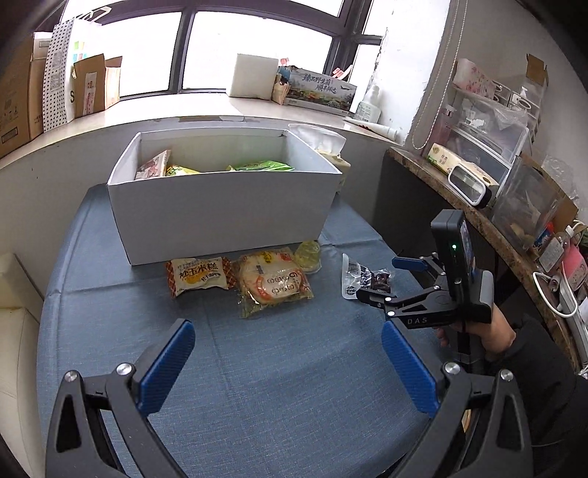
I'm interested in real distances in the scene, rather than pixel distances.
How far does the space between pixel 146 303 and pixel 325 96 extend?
2.915 ft

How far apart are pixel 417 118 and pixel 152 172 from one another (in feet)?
2.562

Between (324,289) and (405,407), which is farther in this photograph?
(324,289)

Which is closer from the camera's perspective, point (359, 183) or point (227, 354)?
point (227, 354)

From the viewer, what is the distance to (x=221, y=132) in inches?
14.10

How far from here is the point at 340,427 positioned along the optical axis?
170 mm

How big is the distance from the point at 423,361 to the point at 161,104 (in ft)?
2.406

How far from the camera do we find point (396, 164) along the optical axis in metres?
0.701

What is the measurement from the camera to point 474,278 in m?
0.187

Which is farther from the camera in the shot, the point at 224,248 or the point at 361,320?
the point at 224,248

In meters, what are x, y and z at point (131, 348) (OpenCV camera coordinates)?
(-0.164, 0.097, 0.176)

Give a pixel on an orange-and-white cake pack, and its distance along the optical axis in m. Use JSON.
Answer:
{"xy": [197, 275], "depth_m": 0.241}

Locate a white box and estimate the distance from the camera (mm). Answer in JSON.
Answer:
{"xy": [224, 217], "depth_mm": 258}

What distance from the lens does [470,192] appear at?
1.440ft

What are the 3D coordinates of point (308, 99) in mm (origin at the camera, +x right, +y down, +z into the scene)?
(70, -588, 706)

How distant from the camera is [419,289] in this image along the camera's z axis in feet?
1.108

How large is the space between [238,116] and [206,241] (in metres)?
0.316

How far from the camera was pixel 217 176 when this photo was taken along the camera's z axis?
8.55 inches

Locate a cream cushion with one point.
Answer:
[15,294]

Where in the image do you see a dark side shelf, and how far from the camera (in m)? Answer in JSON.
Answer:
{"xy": [478, 220], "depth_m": 0.408}

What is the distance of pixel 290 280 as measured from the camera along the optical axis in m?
0.271

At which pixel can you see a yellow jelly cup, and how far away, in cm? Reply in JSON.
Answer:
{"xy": [309, 254], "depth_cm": 30.4}
